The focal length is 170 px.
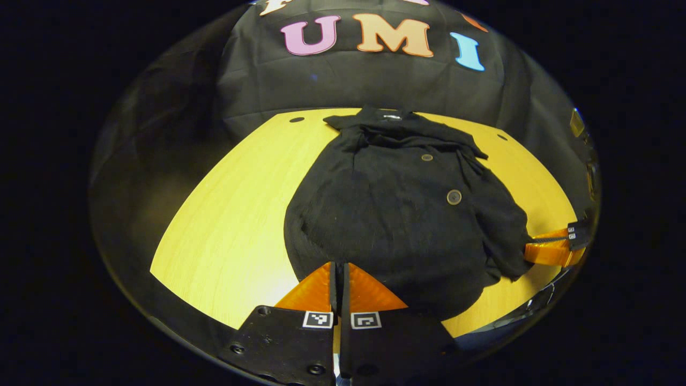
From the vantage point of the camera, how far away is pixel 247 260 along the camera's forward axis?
6.32 inches

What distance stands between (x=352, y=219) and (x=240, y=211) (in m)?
0.163

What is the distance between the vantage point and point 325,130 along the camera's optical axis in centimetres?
40.7

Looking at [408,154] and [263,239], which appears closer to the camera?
[263,239]

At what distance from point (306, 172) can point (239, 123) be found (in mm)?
813

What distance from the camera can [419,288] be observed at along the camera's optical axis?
0.413 feet

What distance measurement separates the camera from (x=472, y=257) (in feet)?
0.435

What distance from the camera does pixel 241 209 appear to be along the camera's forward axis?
219mm

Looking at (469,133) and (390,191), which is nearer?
(390,191)

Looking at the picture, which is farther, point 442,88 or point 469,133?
point 442,88

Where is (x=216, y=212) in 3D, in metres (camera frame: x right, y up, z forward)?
(-0.203, -0.031, 0.216)

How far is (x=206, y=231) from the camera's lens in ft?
0.611

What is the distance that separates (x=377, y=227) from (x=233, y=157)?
0.368 metres

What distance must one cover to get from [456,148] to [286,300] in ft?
1.254

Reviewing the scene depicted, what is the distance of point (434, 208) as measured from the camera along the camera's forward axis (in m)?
0.189

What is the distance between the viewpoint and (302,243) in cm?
16.9

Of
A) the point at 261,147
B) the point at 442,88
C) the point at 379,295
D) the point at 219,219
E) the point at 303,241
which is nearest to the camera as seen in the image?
the point at 379,295

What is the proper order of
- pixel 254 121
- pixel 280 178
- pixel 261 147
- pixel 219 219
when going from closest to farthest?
pixel 219 219
pixel 280 178
pixel 261 147
pixel 254 121

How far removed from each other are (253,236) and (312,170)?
145mm

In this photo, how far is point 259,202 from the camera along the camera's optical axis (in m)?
0.228

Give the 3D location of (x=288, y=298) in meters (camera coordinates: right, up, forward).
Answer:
(-0.033, -0.072, 0.082)

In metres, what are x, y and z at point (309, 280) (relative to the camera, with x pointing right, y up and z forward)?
(-0.024, -0.070, 0.107)

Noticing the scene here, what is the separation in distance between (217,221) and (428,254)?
0.283 m
